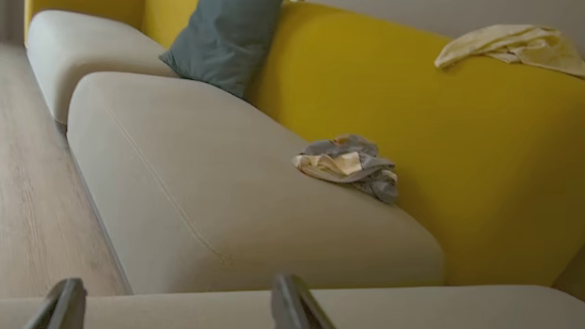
| camera range to pixel <575, 137> | 0.88 m. |
| pixel <228, 7> depth (from camera) | 1.50 m. |
| depth difference (pixel <267, 101> farther than pixel <538, 42>) | 0.42 m. |
